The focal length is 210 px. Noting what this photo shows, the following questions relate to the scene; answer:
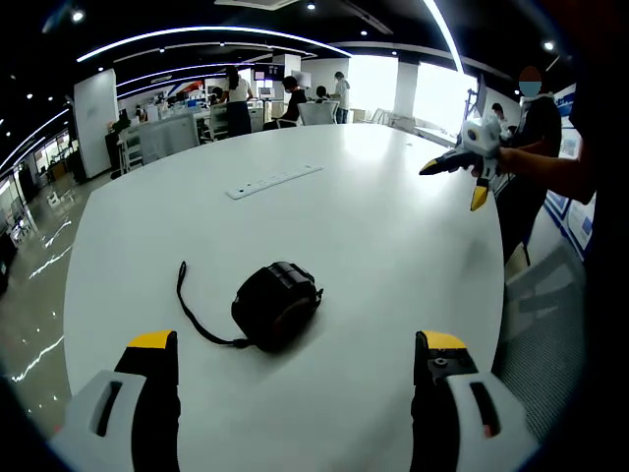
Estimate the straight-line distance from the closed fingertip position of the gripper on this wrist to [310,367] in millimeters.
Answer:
110

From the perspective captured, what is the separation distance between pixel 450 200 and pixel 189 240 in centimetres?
72.1

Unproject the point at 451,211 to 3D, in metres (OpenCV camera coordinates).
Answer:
(0.409, -0.089, 0.485)

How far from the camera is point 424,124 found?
11.562ft

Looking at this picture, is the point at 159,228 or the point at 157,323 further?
the point at 159,228

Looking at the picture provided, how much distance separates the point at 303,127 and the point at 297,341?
4.258ft

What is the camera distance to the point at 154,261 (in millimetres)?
289

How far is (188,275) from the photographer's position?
27.5cm

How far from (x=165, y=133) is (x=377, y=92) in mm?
4975

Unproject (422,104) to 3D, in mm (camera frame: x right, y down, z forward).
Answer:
(2525, -3040, 3324)

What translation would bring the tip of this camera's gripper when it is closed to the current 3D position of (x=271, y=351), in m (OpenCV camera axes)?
(-0.043, 0.061, 0.092)

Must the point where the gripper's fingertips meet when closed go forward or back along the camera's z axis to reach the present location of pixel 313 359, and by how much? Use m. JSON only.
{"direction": "forward", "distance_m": 0.088}

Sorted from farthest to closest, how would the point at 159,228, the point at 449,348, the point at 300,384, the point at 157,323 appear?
the point at 159,228 > the point at 157,323 > the point at 300,384 > the point at 449,348

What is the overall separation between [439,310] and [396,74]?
543.3cm

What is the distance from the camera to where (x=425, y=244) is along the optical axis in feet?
1.203

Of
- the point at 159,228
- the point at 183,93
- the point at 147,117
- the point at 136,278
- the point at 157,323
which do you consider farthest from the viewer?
the point at 183,93

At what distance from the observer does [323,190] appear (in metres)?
0.500

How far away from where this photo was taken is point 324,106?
155.0 centimetres

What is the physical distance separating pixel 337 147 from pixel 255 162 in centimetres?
40.8

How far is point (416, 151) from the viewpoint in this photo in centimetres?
101.9

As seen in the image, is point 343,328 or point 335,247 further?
point 335,247

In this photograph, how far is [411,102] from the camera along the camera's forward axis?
11.491 ft

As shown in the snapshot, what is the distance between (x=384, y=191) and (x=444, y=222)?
184 mm

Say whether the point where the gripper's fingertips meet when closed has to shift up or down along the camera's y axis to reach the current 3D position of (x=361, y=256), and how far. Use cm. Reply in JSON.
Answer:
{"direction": "up", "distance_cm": 3.7}

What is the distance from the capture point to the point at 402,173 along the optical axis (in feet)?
2.204

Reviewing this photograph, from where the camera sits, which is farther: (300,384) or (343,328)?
(343,328)

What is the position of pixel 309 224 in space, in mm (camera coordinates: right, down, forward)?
(3, -34, 387)
